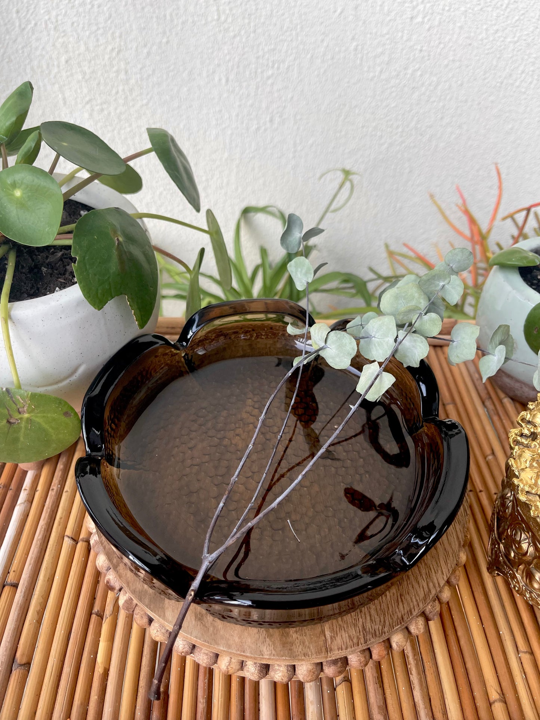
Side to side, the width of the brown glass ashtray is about 19.9 centimetres.
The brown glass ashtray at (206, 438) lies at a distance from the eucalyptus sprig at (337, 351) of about 8.8 centimetres.
